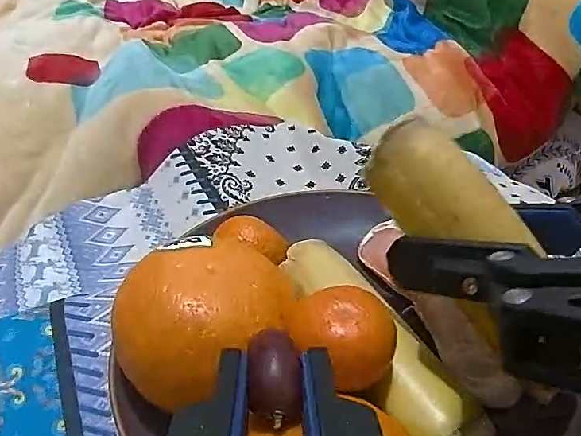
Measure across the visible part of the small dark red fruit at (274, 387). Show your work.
True span: about 2.6 cm
Opposite edges: (272, 329), (277, 428)
Apparent span = sqrt((277 - 272)^2 + (428 - 329)^2) = 99 px
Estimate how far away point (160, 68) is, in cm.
44.5
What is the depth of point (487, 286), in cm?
11.9
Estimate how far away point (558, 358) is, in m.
0.086
